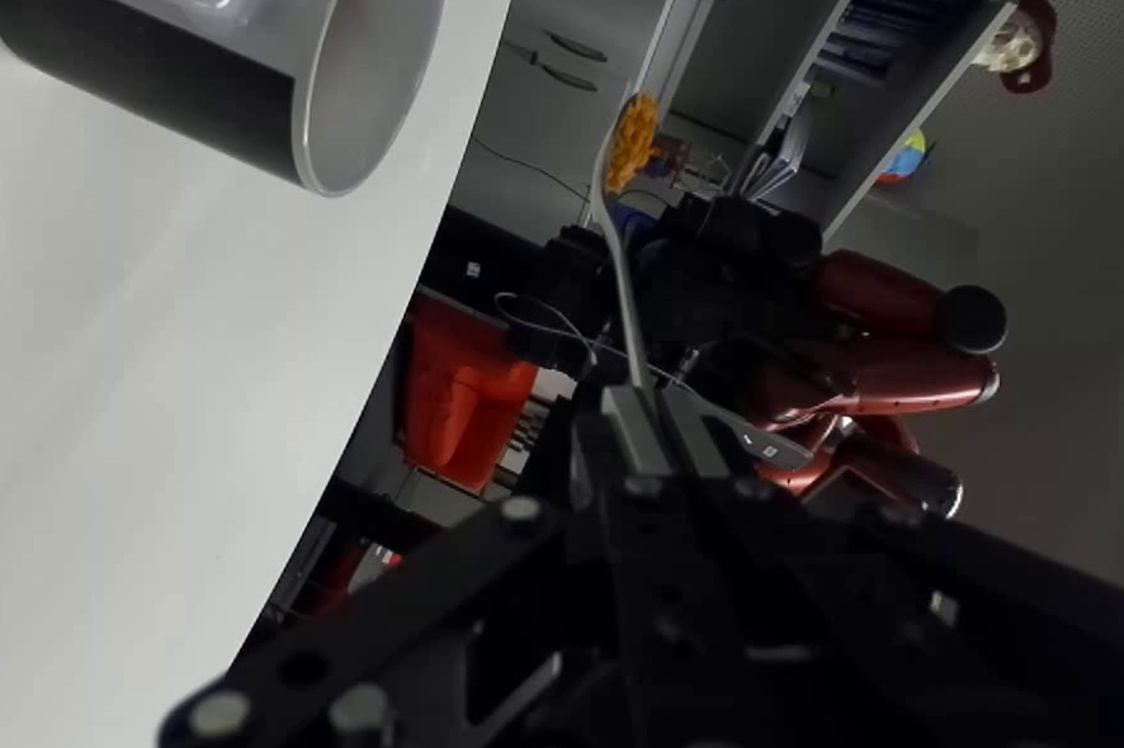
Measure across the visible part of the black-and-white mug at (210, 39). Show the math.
Physical size: about 12.4 cm
Edges: (3, 39), (434, 39)
Size in pixels = 434 - 3 = 431 px
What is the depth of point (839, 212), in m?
2.744
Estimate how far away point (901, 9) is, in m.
2.250
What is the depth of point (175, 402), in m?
0.451
